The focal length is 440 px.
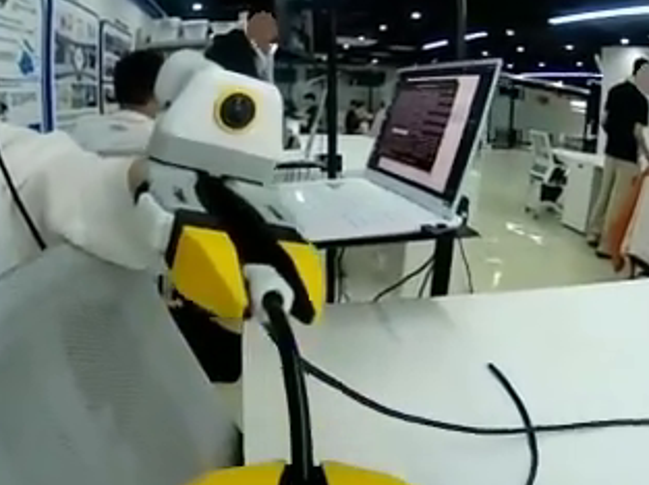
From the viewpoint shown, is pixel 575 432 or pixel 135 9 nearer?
pixel 575 432

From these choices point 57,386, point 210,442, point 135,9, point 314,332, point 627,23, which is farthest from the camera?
point 627,23

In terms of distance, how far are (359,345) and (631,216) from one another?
2.498 metres

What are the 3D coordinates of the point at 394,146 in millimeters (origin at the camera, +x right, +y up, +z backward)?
(131, 180, -791)

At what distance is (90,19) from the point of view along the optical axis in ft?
7.933

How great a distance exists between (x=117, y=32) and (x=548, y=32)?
4772mm

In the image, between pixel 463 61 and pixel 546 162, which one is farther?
pixel 546 162

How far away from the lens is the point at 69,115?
2.250 meters

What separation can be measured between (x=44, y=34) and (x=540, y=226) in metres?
4.184

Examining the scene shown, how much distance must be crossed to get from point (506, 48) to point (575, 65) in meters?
0.969

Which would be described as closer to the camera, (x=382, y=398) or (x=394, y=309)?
(x=382, y=398)

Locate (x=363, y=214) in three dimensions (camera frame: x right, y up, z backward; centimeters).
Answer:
(5.9, 4.2, -65.2)

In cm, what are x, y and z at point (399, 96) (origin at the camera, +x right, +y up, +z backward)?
(14.6, 28.6, -81.2)

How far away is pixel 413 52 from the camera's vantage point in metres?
4.506

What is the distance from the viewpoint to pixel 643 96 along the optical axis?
8.077ft

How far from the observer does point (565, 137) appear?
4661 mm

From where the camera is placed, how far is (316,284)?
0.676 feet

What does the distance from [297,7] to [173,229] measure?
1468 mm

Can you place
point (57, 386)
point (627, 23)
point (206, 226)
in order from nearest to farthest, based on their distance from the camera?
point (206, 226) < point (57, 386) < point (627, 23)

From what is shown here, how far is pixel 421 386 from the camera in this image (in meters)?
0.482

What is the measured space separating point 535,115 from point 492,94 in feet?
16.685

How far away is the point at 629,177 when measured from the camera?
261.3cm

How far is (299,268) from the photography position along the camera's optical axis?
0.204 m
